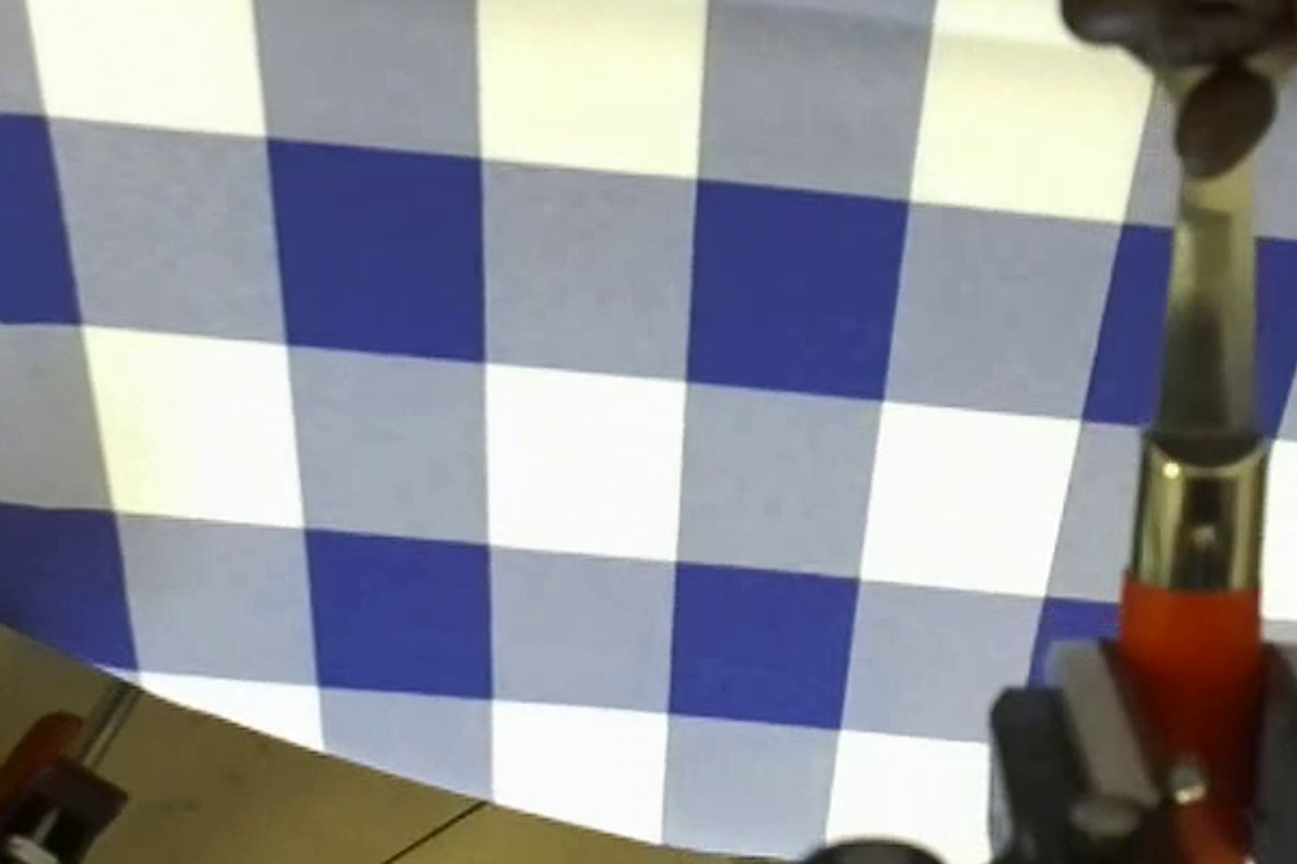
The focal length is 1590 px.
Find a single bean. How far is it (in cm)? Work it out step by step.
Position in the image: (1226, 124)
Edge pixels: (1191, 173), (1252, 71)
Apparent span = sqrt((1252 - 1191)**2 + (173 - 71)**2) = 119 px
Physical span ~ 1.1 cm
Distance from the camera = focal length * physical span / apparent span = 1590 * 1.1 / 119 = 14.7 cm
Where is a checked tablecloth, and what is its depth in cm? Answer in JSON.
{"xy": [156, 118], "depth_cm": 29.5}
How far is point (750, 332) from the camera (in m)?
0.32
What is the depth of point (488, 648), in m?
0.37
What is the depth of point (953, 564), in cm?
35.3
